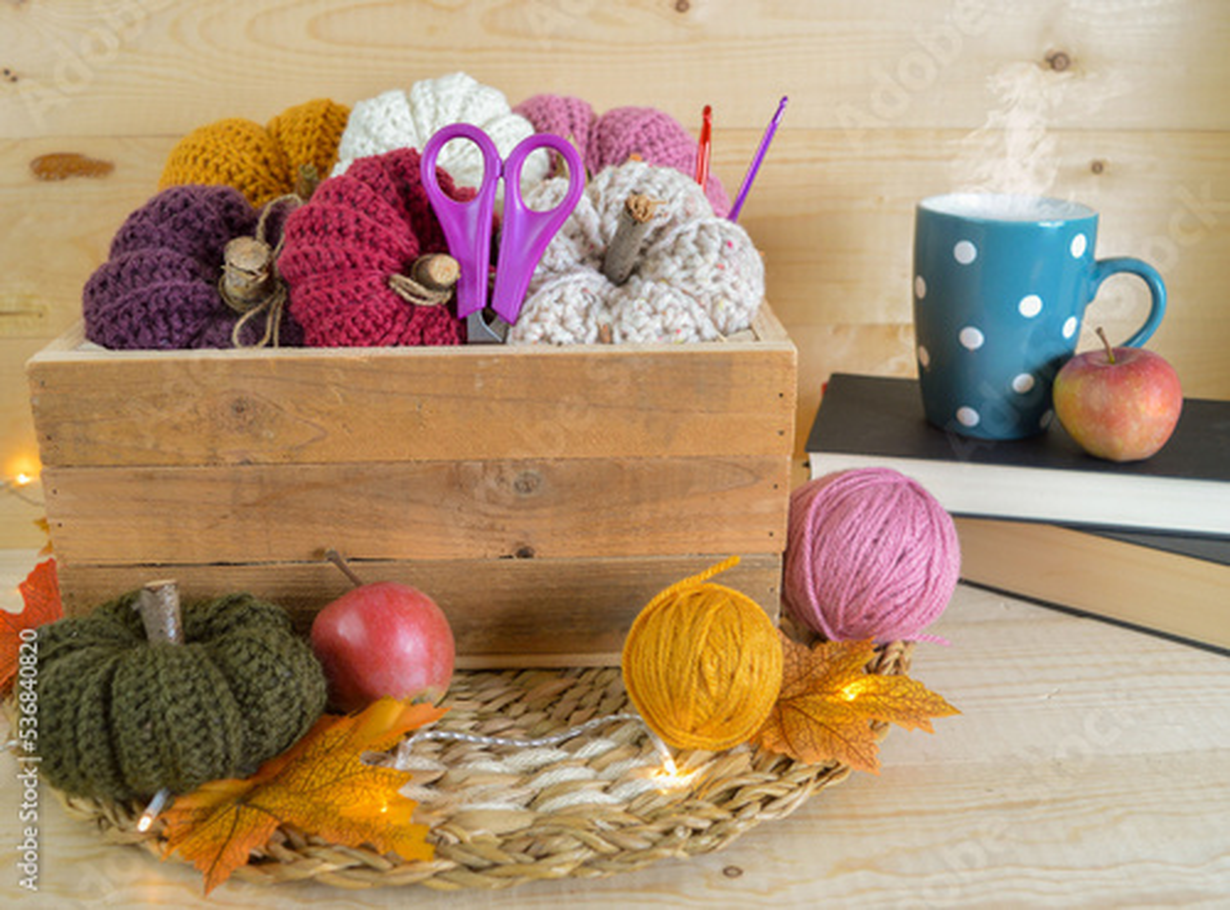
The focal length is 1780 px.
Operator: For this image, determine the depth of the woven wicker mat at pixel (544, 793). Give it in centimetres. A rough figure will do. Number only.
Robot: 71
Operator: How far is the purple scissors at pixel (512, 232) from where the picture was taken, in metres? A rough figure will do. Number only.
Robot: 0.76
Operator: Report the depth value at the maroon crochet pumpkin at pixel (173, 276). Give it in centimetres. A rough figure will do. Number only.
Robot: 76
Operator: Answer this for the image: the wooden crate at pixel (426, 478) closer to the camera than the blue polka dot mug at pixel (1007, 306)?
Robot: Yep.
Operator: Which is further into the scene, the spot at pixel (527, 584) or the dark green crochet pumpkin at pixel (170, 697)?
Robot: spot at pixel (527, 584)
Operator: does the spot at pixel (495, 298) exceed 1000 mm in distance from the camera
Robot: Nope.
